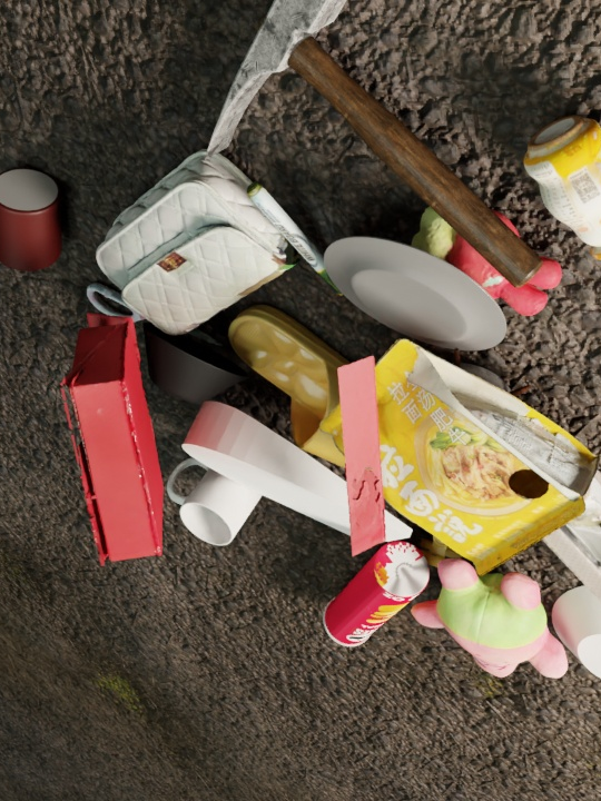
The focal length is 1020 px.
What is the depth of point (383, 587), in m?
1.216
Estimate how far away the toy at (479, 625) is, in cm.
119.9
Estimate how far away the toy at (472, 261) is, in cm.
87.9
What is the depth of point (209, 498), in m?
1.229
